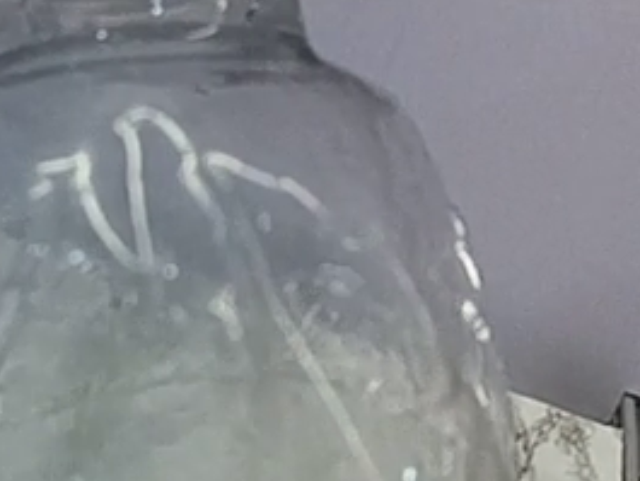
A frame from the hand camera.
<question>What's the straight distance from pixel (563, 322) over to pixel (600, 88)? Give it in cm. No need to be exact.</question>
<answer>About 20 cm</answer>
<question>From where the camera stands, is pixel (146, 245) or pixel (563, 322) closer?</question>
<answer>Pixel (146, 245)</answer>
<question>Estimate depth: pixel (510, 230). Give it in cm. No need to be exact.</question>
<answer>About 67 cm</answer>
